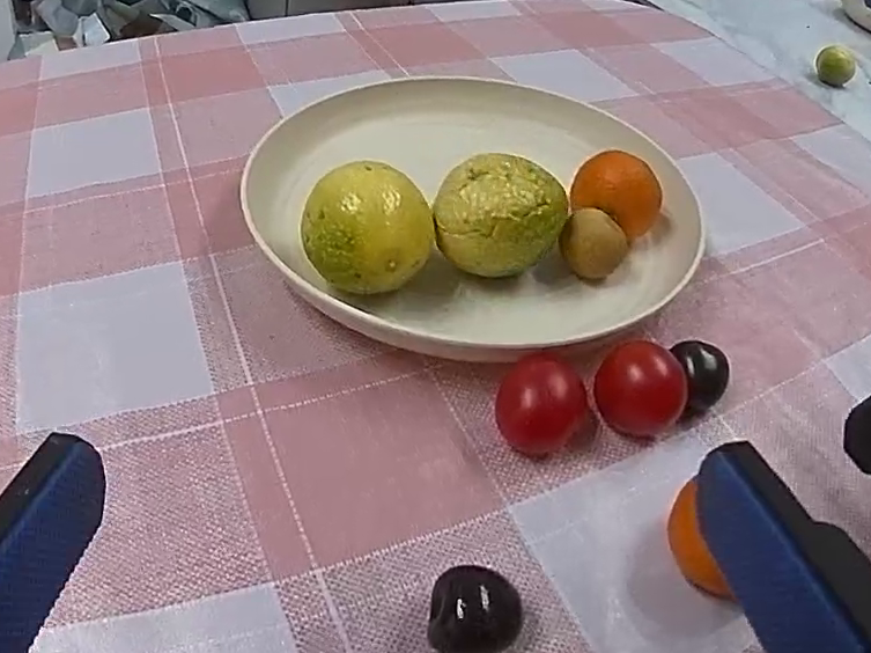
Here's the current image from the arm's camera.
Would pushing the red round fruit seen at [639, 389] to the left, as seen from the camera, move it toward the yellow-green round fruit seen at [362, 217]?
Yes.
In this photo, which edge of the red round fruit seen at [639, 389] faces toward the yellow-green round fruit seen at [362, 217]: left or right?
Left.
